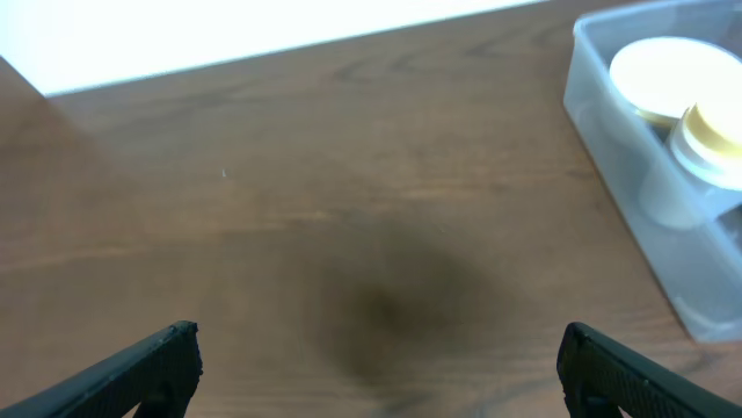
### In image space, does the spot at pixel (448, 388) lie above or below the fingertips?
below

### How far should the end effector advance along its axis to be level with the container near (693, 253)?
14.5 cm

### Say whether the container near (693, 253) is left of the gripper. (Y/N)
N

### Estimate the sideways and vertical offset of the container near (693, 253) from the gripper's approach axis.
21.8 cm right, then 6.6 cm down

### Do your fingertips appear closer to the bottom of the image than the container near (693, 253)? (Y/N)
Y

